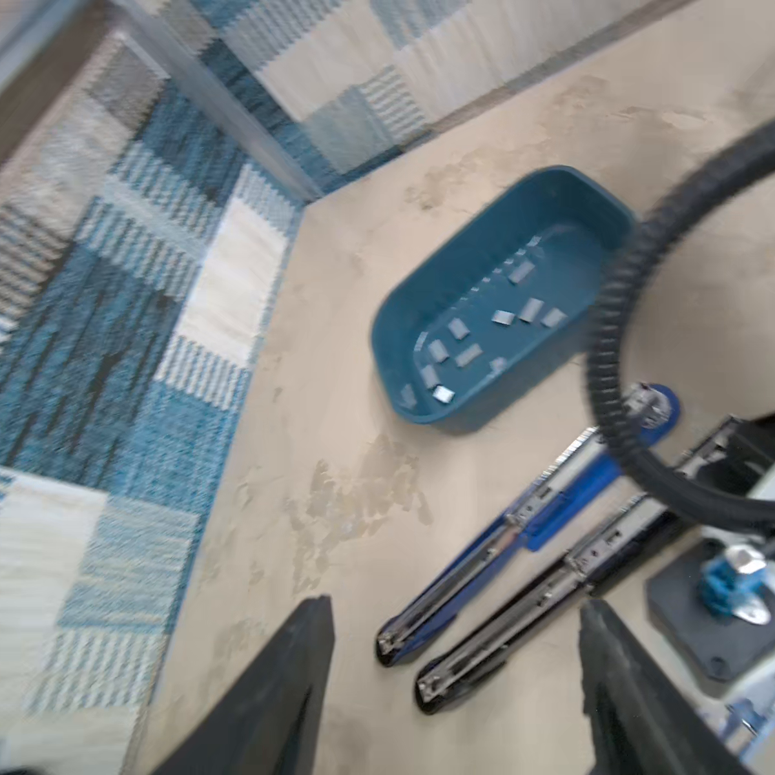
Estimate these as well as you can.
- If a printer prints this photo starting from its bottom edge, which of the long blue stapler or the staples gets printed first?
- The long blue stapler.
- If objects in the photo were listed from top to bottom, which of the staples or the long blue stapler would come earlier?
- The staples.
